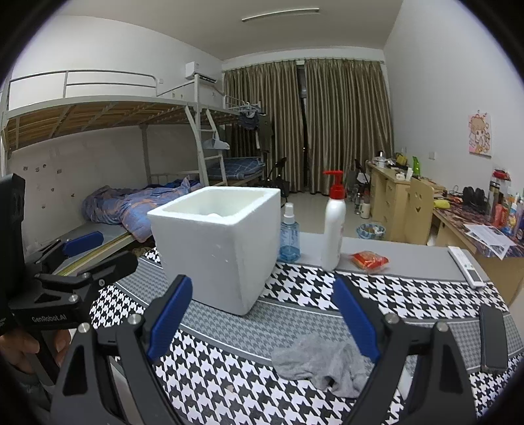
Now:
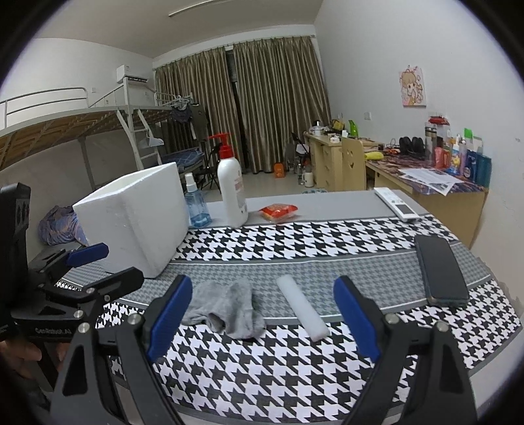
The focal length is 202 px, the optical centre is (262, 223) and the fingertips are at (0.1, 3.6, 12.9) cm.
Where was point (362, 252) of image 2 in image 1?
[441, 317]
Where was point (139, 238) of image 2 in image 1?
[240, 276]
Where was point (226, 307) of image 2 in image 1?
[340, 369]
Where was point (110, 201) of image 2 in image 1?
[214, 230]
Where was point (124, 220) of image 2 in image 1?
[228, 255]
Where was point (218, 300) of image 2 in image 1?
[332, 361]
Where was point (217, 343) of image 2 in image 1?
[320, 400]
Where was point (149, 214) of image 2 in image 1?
[253, 248]
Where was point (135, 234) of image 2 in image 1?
[239, 272]
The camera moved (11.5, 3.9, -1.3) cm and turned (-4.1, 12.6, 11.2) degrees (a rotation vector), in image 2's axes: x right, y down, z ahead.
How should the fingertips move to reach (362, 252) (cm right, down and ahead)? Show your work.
In image 1: (441, 317)
Lens distortion: too large to triangulate
Depth ≈ 29.4 cm
Right of the camera ≈ 16.2 cm
Down from the camera ≈ 4.7 cm
Offset = (right, down, depth) - fingertips = (16.2, 4.7, 29.4) - (0.1, 3.6, 12.9) = (16.1, 1.1, 16.5) cm
Would closing now pinch that exact spot? no
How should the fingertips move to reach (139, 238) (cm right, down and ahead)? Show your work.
In image 1: (240, 276)
Lens distortion: too large to triangulate
Depth ≈ 26.1 cm
Right of the camera ≈ -18.5 cm
Down from the camera ≈ 2.3 cm
Offset = (right, down, depth) - fingertips = (-18.5, 2.3, 26.1) - (0.1, 3.6, 12.9) = (-18.6, -1.3, 13.2) cm
Would closing now pinch that exact spot? no
